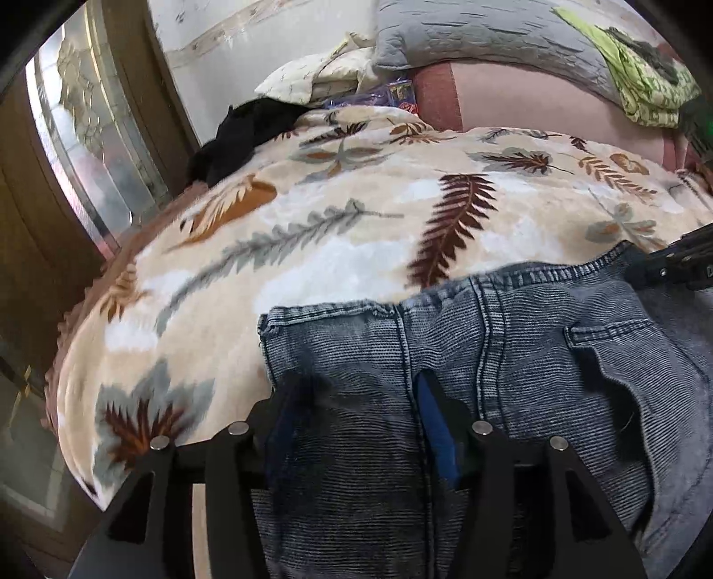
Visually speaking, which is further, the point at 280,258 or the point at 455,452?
the point at 280,258

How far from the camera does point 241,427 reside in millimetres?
74

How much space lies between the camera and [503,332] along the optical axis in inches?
4.24

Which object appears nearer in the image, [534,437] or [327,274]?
[534,437]

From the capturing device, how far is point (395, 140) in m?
0.40

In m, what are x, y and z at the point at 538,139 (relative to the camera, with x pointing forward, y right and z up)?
(0.370, 0.359, 0.329)

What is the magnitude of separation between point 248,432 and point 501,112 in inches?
26.71

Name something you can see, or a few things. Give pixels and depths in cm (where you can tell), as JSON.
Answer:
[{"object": "black garment", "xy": [240, 134], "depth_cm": 48.4}, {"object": "grey pillow", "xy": [481, 35]}, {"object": "green cloth", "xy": [646, 84]}, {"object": "leaf-print blanket", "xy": [356, 222], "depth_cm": 23.0}, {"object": "pink cushion", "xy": [534, 107], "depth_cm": 38.2}]

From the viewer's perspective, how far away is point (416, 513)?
84 mm

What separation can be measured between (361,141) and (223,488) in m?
0.46

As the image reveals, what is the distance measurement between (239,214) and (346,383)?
0.833 feet

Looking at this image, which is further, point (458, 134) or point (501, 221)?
point (458, 134)

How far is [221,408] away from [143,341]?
12.5 centimetres

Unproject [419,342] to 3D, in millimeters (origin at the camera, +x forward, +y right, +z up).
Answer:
(117, 28, -16)

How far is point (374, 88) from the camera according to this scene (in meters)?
0.48

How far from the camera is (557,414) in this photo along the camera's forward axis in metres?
0.09

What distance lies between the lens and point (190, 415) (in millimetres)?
132

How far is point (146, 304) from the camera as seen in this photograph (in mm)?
221
